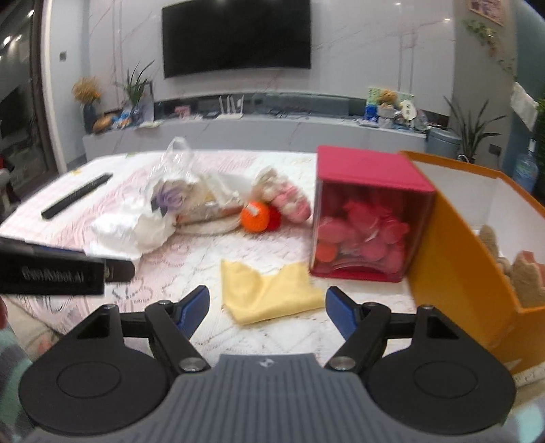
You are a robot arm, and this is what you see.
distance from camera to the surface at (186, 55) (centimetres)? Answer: 156.3
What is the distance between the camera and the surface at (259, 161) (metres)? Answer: 0.592
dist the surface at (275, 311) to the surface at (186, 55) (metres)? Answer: 2.059
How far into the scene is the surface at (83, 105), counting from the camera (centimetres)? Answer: 181.4
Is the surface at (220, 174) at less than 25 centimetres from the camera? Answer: no
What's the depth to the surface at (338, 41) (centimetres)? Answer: 140.5
